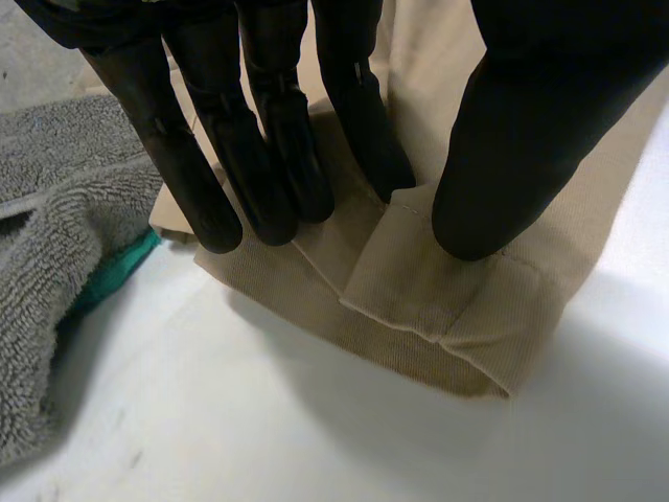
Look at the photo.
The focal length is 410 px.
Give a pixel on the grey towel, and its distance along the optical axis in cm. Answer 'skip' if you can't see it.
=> (52, 209), 18.0 centimetres
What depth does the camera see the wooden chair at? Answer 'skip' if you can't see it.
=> skip
